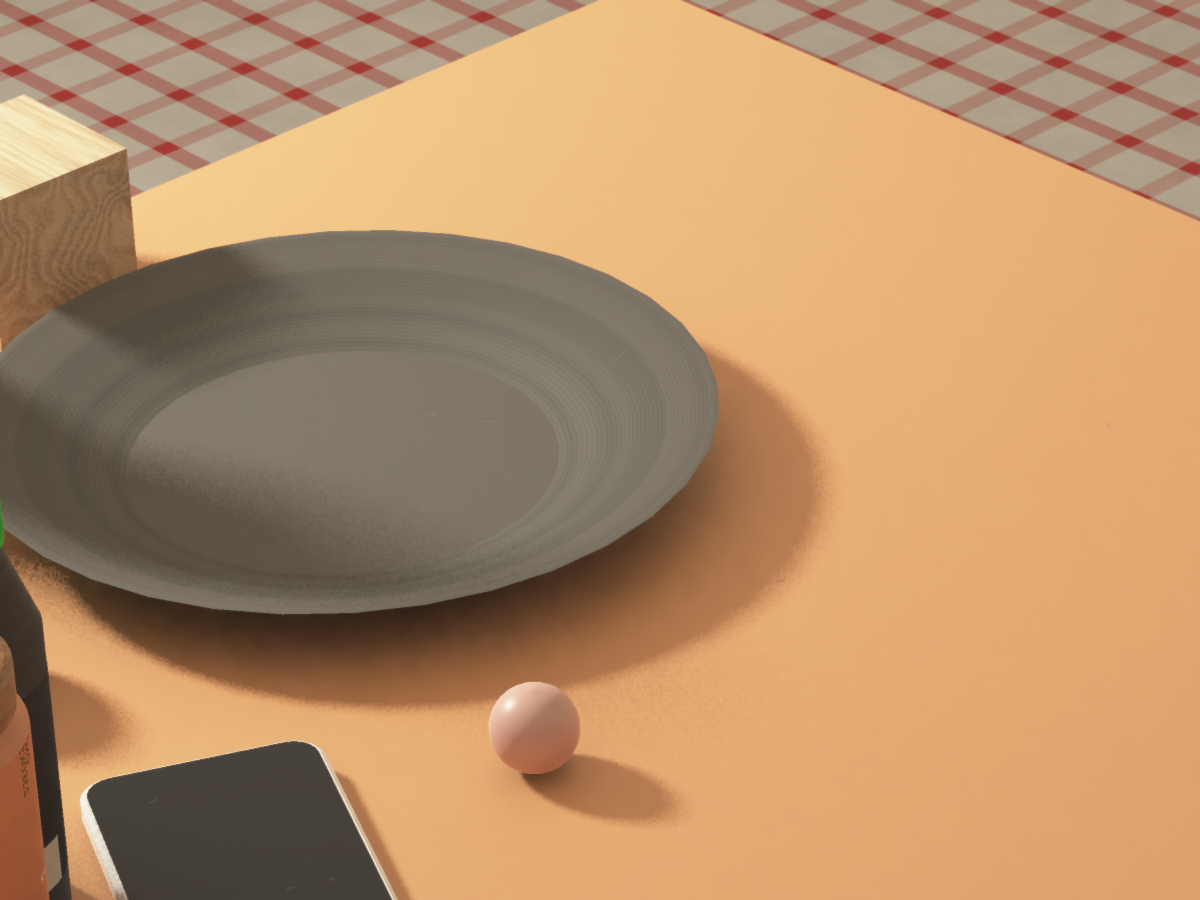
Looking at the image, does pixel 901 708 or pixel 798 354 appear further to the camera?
pixel 798 354

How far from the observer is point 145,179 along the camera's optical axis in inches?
118.93

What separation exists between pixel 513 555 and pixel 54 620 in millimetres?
139

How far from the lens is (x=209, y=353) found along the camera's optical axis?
1.47m

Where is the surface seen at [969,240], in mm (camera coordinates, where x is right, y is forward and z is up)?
(127, 1542, 72)

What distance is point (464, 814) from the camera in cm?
125.8

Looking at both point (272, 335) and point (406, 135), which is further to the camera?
point (406, 135)

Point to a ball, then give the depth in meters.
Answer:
[534,728], 1.258 meters

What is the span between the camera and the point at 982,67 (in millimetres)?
3135

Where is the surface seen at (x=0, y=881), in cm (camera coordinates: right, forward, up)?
(-14.8, 111.1, -10.7)

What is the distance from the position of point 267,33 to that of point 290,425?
180.3 cm

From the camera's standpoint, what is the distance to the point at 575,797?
1.26 m

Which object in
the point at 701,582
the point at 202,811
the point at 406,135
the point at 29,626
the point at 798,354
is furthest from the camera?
the point at 406,135

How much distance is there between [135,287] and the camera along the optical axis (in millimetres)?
1485

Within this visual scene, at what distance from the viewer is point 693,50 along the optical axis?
167.6 centimetres

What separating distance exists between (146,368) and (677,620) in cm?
22.3

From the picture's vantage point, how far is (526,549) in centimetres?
135.4

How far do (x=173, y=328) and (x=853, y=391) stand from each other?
0.22m
